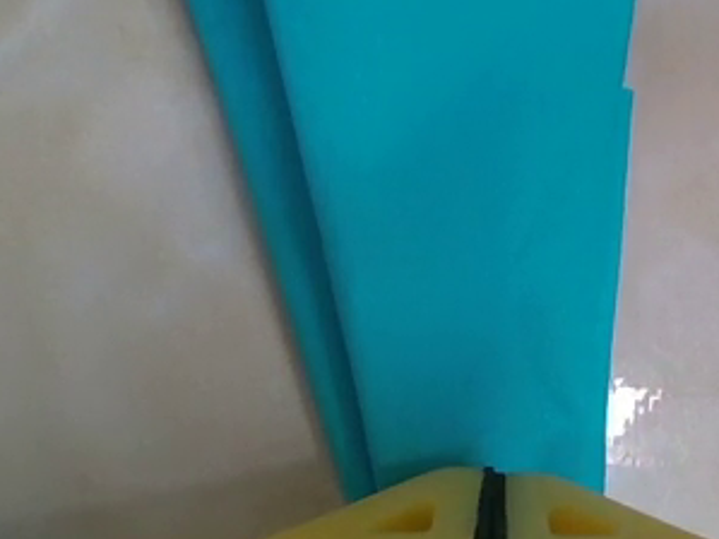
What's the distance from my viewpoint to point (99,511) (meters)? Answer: It's about 0.088 m away.
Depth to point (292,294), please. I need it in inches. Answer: 3.7 in.
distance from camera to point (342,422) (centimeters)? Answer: Roughly 9.4 cm from the viewpoint.
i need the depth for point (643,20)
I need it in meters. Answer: Maybe 0.109 m.
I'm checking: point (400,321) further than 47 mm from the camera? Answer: yep
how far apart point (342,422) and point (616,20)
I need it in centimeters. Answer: Around 5.4 cm.
